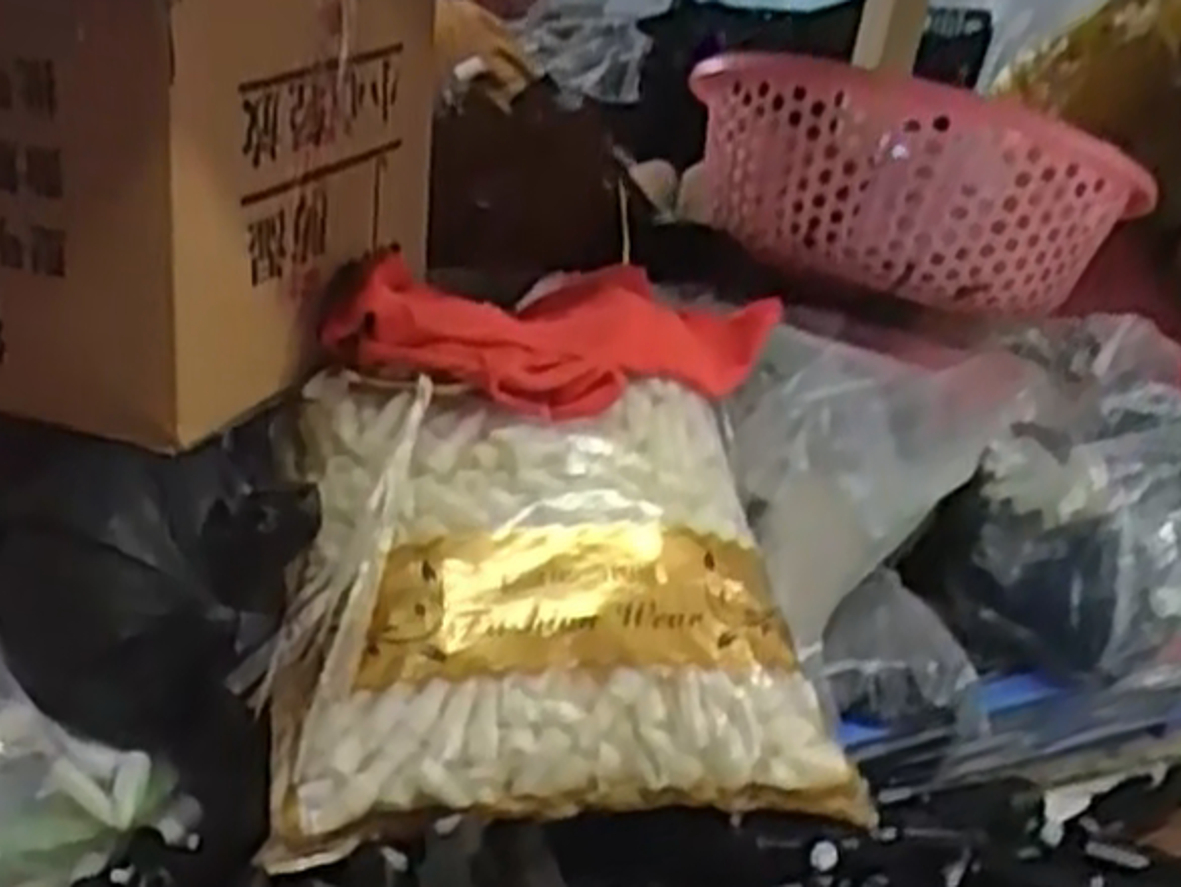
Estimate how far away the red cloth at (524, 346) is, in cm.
68.4
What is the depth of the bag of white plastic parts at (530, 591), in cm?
61.4
